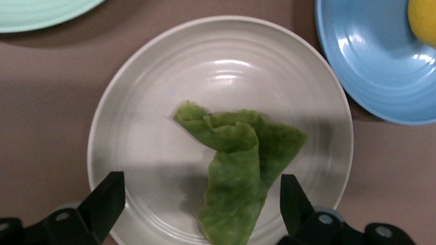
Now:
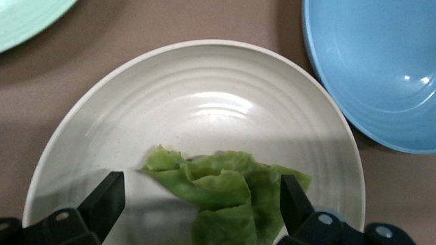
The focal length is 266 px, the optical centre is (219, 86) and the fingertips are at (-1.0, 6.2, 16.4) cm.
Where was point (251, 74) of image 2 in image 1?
[266, 46]
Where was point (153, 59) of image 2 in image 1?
[186, 30]
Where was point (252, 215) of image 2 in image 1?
[258, 159]
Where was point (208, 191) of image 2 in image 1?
[224, 138]
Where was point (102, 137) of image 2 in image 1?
[142, 91]
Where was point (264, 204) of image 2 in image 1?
[268, 153]
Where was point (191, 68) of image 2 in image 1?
[216, 39]
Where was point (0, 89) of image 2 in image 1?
[64, 47]
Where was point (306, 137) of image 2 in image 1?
[308, 103]
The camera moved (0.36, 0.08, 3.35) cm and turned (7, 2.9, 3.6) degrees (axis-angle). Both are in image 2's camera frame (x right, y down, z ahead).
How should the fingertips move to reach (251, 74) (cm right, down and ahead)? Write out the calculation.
Same point in image 1: (266, 46)
Lens distortion: small
Without the rotation = (266, 46) rotated by (-7, -2.9, -3.6) degrees = (250, 77)
Shift in y = 77 - 74 = 3 px, too small to triangulate
Estimated depth ≈ 17.5 cm
Right of the camera = (x - centre x) × depth / focal length = (251 - 219) × 17.5 / 266 = 2.1 cm
Down from the camera = (y - centre y) × depth / focal length = (74 - 86) × 17.5 / 266 = -0.8 cm
Offset = (right, down, depth) - fingertips = (2.1, -0.8, 17.5) - (-1.0, 6.2, 16.4) = (3.1, -7.0, 1.1) cm
Between the fingers? no
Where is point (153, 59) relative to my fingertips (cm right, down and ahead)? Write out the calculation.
Same point in image 1: (186, 30)
Lens distortion: small
Without the rotation = (186, 30) rotated by (-7, -2.9, -3.6) degrees = (171, 65)
Shift in x = 171 - 153 = 18 px
Pixels from centre = 171 - 219 = -48 px
Depth = (focal length × move right - pixels from centre × move ahead) / shift = (266 × 0.36 - (-48) × 3.35) / 18 = (95.76 - (-160.8)) / 18 = 256.56 / 18 = 14.3 cm
Right of the camera = (x - centre x) × depth / focal length = (153 - 219) × 14.3 / 266 = -3.5 cm
Down from the camera = (y - centre y) × depth / focal length = (59 - 86) × 14.3 / 266 = -1.5 cm
Offset = (right, down, depth) - fingertips = (-3.5, -1.5, 14.3) - (-1.0, 6.2, 16.4) = (-2.5, -7.7, -2.1) cm
Between the fingers? no
